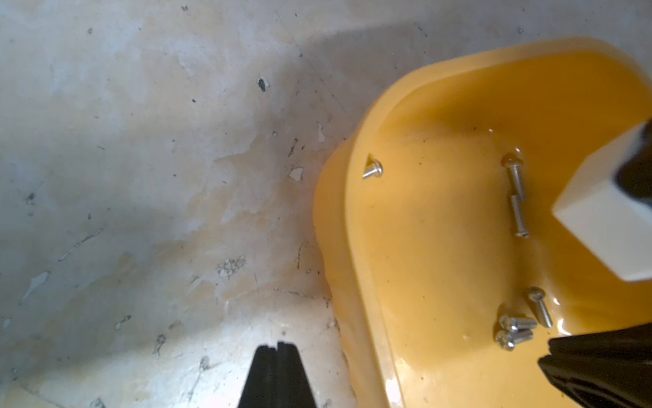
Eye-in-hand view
* **depth separation point x=375, y=319 to point x=492, y=303 (cm):** 9.9
* **nearest pick (point x=509, y=144, point x=280, y=128):** point x=280, y=128
* **lens-to-point x=520, y=244 distance (cm):** 21.1
* **point x=505, y=128 depth from viewpoint (cm):** 20.6
* **point x=588, y=15 distance to camera (cm):** 24.8
* **3D dist point x=280, y=128 to point x=375, y=319 (cm):** 10.0
* **distance between point x=509, y=144 and point x=520, y=244 (cm):** 5.6
* **distance point x=492, y=303 to point x=588, y=15 (cm):** 20.8
